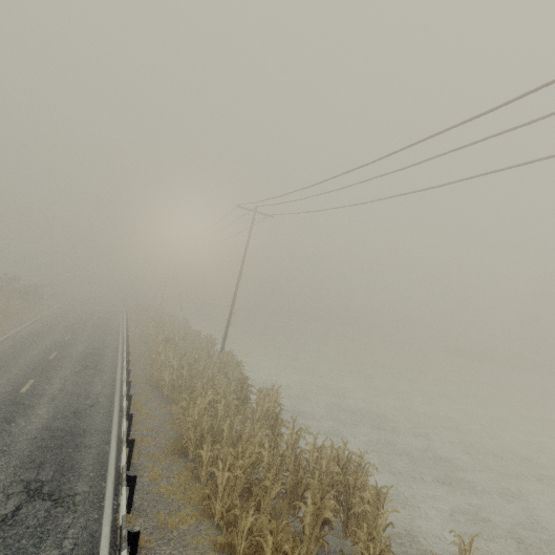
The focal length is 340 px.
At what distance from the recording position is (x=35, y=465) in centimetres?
981

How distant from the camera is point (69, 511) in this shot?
8274 mm

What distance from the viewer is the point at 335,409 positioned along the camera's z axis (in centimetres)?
1997

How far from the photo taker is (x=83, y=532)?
7.73m

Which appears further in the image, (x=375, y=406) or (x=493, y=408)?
(x=493, y=408)

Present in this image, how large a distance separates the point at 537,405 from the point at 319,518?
108ft

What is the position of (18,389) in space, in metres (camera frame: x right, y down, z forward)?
(-11.00, 4.82, 14.90)

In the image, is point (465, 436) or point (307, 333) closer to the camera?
point (465, 436)

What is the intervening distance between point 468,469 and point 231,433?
10837 millimetres

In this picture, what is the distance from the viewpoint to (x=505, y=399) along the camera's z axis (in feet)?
102

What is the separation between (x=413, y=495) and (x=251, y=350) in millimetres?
25296

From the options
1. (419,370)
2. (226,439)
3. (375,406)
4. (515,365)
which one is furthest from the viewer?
(515,365)

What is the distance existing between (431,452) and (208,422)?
36.3 feet

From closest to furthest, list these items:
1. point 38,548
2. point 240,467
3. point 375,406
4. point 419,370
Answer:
point 38,548 → point 240,467 → point 375,406 → point 419,370

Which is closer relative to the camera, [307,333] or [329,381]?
[329,381]

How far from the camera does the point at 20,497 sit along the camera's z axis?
8.45 m

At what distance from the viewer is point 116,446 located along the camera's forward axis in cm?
1164

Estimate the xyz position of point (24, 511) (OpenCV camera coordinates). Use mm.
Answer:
(-5748, 5361, 8043)

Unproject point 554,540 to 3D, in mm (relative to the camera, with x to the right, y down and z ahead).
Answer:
(8744, 8323, 10416)

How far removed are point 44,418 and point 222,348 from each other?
1315 cm
